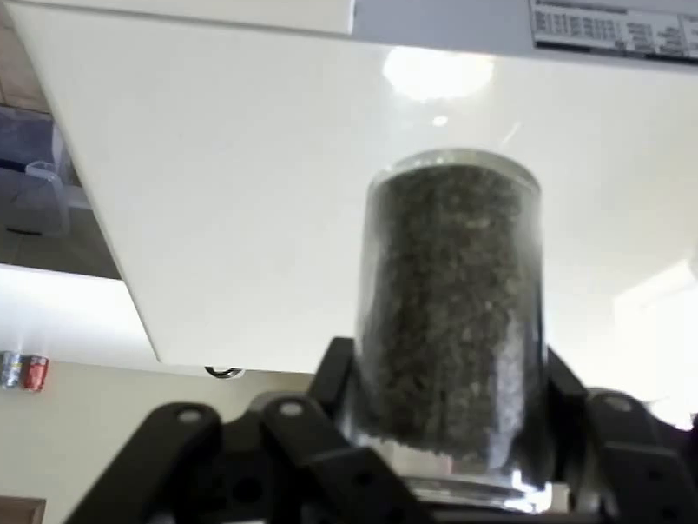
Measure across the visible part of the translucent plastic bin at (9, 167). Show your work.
Real span ~ 46.2 cm
Edge pixels: (6, 228), (19, 109)
Span in pixels = sqrt((19 - 6)**2 + (228 - 109)**2) = 120 px
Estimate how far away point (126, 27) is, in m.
0.188
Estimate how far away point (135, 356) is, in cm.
228.6
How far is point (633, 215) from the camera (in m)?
0.274
